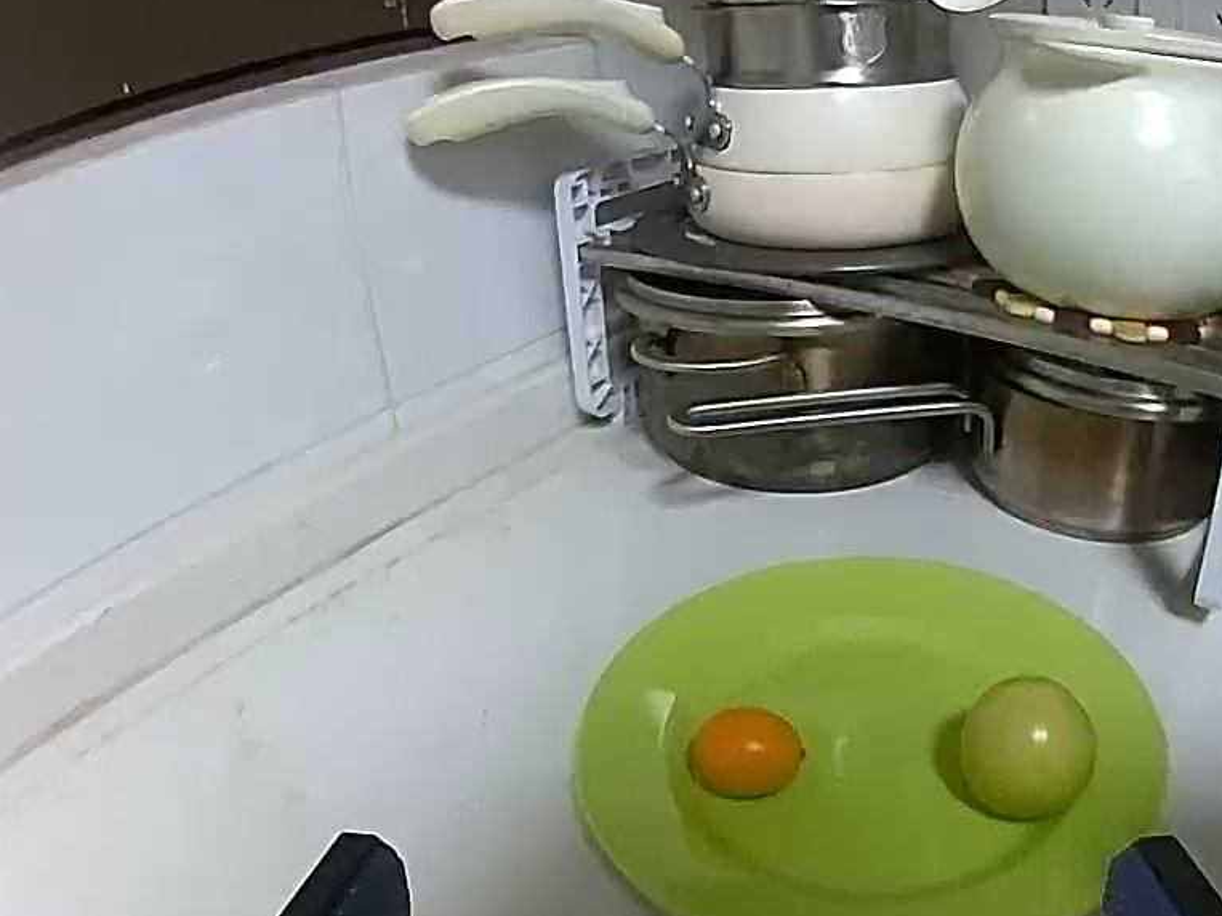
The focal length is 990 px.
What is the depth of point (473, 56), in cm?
48.6
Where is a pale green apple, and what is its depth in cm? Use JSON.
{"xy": [1029, 747], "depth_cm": 31.8}
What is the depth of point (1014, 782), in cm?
31.8
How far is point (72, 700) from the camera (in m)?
0.394
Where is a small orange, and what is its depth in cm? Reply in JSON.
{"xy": [748, 751], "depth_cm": 34.0}
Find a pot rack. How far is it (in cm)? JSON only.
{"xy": [929, 295], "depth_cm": 44.2}
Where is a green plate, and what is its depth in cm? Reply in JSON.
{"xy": [873, 775], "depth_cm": 36.0}
